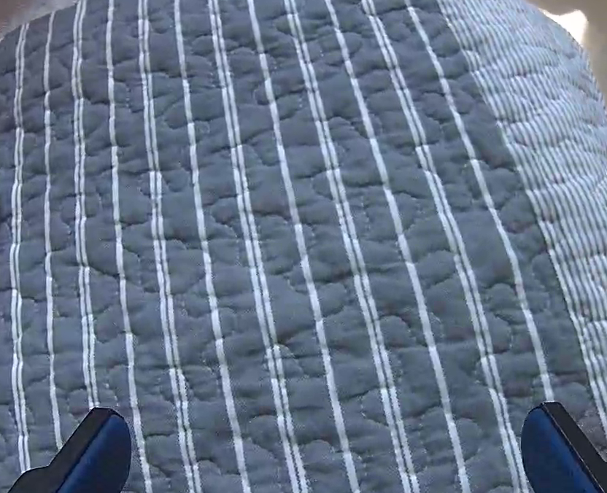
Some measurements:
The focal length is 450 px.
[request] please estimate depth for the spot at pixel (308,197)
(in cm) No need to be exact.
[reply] About 23 centimetres from the camera.
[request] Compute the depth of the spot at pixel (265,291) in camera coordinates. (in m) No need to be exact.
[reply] About 0.22 metres.
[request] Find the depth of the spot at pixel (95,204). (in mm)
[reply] Roughly 248 millimetres from the viewpoint.
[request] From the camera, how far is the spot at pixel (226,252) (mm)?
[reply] Maybe 228 millimetres.
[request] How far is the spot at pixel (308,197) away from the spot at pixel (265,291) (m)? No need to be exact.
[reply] 0.05 metres
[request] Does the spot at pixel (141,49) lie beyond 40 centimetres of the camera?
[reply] no
